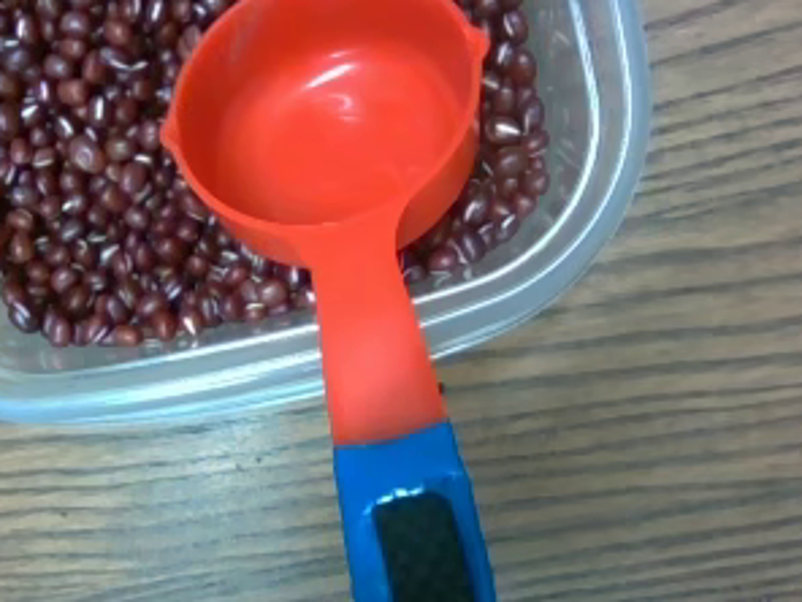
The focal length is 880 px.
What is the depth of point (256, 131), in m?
0.20
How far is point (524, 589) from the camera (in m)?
0.23
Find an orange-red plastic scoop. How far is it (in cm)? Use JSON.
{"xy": [323, 107], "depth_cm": 20.3}
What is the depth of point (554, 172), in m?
0.19
